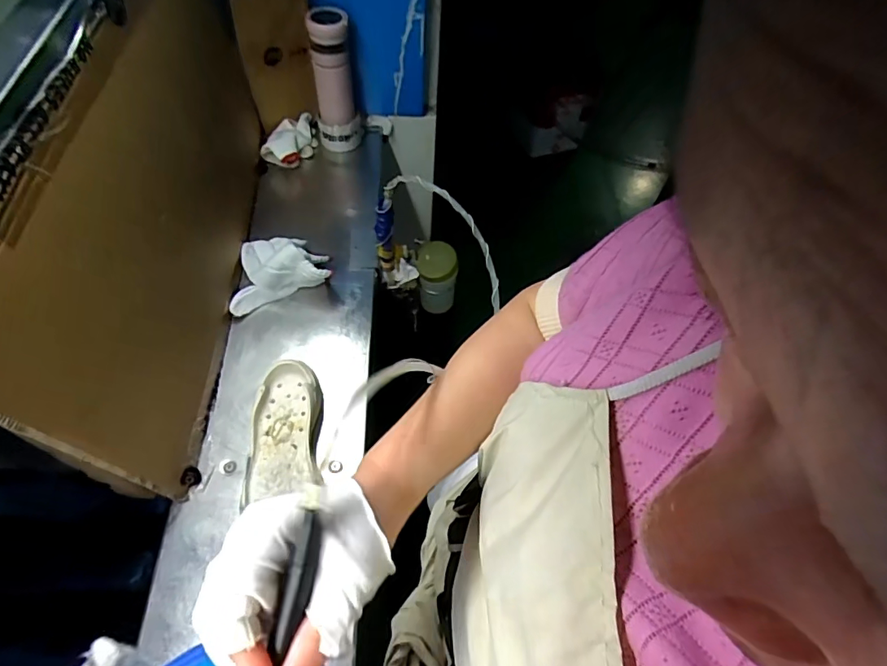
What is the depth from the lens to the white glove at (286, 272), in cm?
76.7
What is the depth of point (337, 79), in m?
0.837
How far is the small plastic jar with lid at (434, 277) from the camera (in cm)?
92.3
